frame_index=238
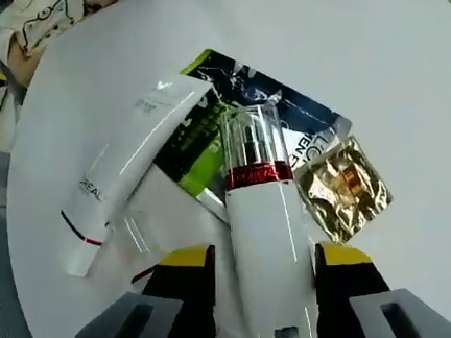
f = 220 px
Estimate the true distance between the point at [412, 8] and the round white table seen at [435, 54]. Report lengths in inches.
7.1 in.
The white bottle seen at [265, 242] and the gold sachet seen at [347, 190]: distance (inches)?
3.1 in.
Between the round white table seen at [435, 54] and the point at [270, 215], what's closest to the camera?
The point at [270, 215].
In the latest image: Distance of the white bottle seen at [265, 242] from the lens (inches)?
4.1 in.
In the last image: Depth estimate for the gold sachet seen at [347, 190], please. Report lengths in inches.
5.6 in.
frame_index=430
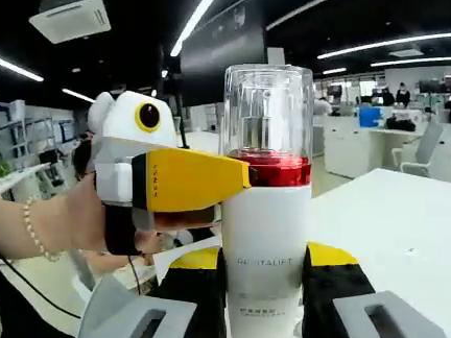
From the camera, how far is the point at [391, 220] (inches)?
22.4 in.
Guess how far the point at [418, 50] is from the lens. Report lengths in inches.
136.2 in.
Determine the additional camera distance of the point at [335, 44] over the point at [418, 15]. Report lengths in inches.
84.6 in.
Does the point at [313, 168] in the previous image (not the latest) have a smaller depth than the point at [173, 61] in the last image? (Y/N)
Y.
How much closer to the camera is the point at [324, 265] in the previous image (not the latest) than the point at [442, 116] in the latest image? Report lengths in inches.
85.0 in.
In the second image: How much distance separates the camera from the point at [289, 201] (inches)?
3.3 in.
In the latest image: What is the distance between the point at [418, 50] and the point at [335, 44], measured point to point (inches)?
97.8 in.
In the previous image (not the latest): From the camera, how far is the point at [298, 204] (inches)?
4.3 in.
